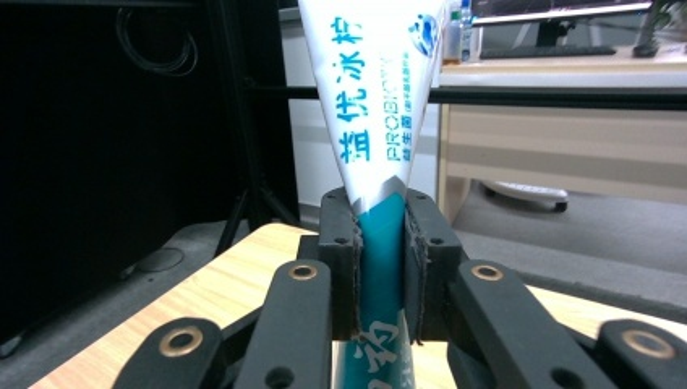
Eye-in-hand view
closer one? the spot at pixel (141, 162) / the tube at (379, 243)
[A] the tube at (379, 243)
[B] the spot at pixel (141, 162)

A

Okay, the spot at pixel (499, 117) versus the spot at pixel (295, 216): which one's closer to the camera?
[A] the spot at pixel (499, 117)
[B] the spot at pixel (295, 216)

A

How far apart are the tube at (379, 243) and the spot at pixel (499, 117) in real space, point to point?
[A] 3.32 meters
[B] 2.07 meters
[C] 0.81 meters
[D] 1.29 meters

D

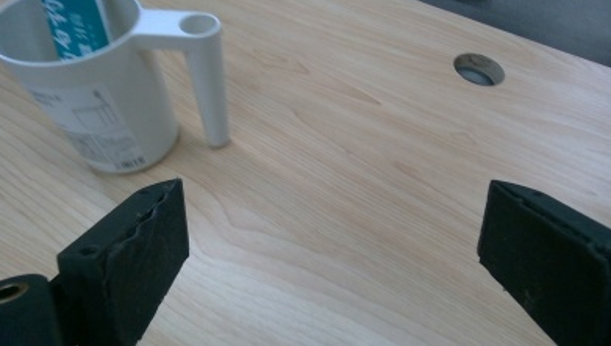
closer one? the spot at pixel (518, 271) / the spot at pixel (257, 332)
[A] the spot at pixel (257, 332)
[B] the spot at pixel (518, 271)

B

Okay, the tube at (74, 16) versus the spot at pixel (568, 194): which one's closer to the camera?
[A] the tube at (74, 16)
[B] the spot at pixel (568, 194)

A

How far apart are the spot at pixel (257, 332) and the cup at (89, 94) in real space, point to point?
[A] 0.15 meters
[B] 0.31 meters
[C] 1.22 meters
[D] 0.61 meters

A

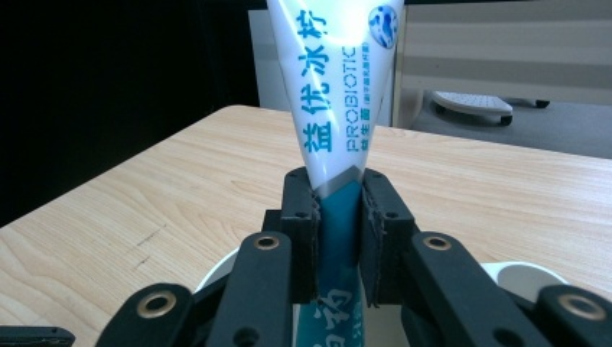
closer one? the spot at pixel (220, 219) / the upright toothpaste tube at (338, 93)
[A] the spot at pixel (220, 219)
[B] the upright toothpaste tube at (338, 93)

B

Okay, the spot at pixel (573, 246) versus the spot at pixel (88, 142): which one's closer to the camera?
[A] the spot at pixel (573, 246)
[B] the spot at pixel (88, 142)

A

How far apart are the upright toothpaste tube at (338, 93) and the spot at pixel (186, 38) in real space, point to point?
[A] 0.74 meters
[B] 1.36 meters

B

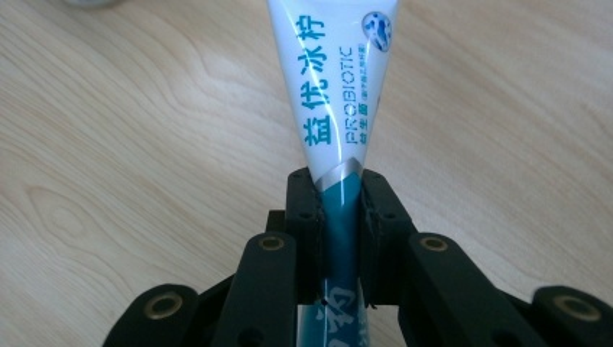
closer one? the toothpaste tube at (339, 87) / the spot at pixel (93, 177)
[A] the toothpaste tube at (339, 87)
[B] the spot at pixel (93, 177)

A

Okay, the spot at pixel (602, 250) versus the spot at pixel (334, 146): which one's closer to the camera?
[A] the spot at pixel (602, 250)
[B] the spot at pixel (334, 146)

B

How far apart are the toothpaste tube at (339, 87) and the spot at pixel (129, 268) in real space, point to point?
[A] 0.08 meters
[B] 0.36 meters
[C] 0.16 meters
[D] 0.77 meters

C

